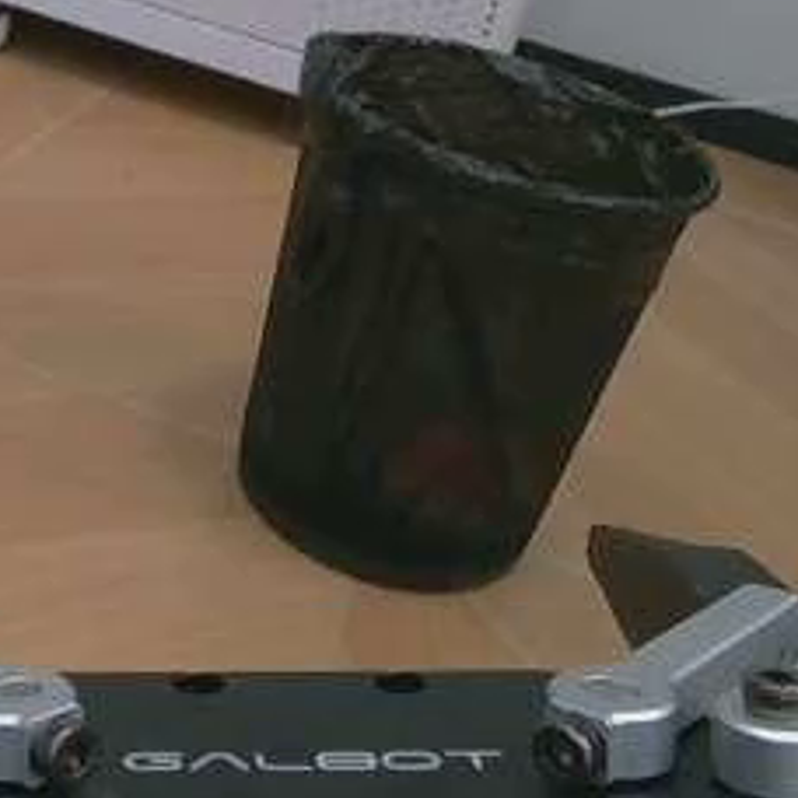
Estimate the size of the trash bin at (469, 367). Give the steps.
True size ≈ 32.3 cm
Opposite edges: (433, 588), (521, 60)
Apparent size = sqrt((521 - 433)^2 + (588 - 60)^2) = 535 px
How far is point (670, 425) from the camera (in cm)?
104.7
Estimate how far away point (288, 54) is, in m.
1.34
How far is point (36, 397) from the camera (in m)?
0.89
